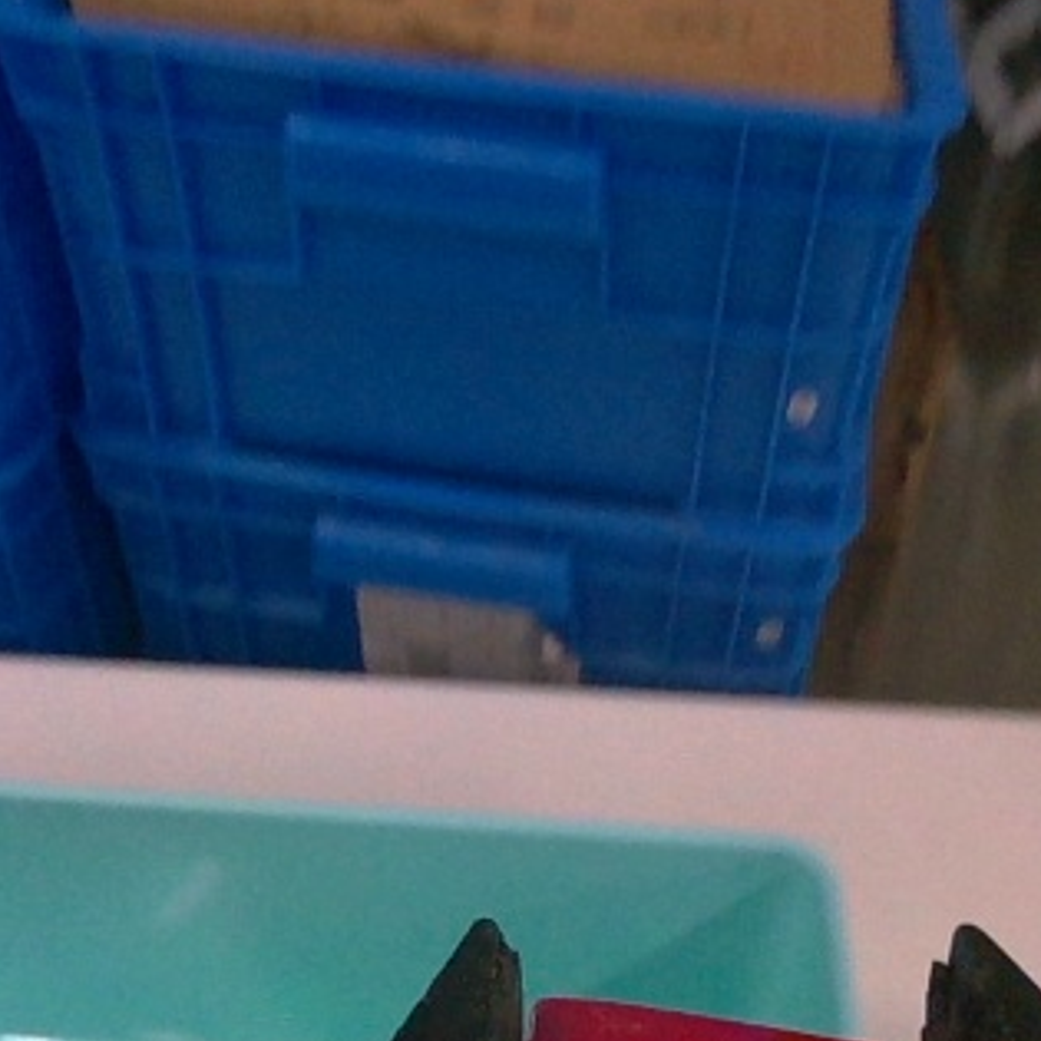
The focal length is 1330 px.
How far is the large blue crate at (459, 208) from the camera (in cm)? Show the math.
Physical size ≈ 30.1 cm
Edges: (61, 227), (929, 186)
Size in pixels = √((929 - 61)² + (227 - 186)²) = 869 px
Distance = focal length × physical size / size in pixels = 1330 × 30.1 / 869 = 46.1 cm
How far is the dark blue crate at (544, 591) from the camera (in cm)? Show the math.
Physical size ≈ 29.7 cm
Edges: (119, 544), (819, 622)
Size in pixels = √((819 - 119)² + (622 - 544)²) = 704 px
Distance = focal length × physical size / size in pixels = 1330 × 29.7 / 704 = 56.1 cm
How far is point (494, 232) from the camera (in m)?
0.45
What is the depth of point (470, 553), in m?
0.52
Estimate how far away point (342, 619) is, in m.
0.58
